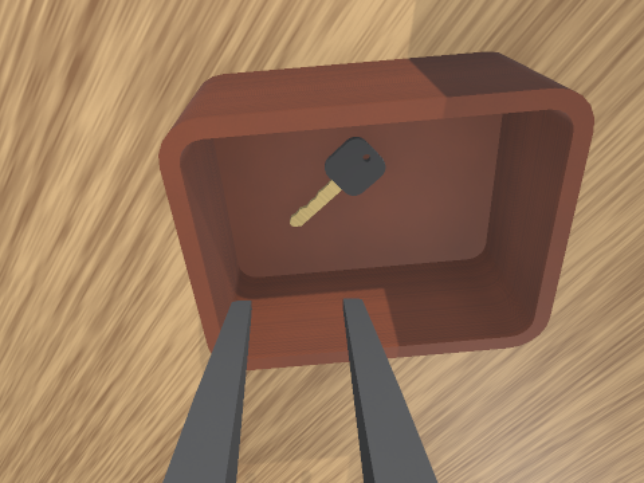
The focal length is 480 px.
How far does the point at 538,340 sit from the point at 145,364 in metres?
0.257

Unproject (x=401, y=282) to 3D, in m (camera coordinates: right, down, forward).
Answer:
(0.044, 0.022, 0.259)

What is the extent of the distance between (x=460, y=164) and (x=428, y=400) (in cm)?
18.1

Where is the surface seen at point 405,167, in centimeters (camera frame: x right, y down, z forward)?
(4.3, -3.8, 24.1)

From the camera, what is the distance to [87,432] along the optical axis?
0.341 meters

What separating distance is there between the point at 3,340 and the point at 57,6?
203 millimetres

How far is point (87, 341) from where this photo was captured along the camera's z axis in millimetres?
296

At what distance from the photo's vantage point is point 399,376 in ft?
1.066

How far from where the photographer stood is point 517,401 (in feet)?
1.129

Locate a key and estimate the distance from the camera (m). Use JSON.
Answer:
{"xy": [344, 176], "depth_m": 0.239}

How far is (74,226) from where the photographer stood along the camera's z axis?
0.254 metres

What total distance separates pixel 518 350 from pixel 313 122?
23.4cm

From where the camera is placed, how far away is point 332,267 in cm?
27.2

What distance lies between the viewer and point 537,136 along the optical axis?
0.196 m

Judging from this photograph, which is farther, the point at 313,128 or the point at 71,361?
the point at 71,361

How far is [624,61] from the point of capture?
0.727 feet

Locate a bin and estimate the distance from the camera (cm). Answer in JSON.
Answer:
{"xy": [393, 243], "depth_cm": 26.5}
